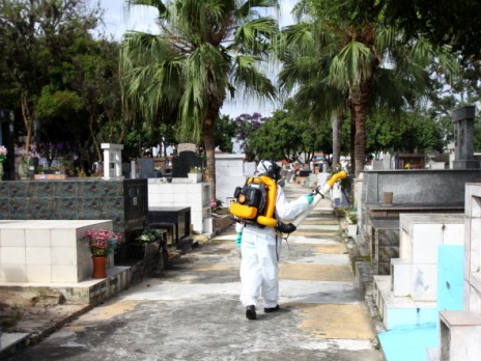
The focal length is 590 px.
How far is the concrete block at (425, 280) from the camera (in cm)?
562.9
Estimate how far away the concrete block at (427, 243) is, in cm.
557.0
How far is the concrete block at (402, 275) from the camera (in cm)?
571.5
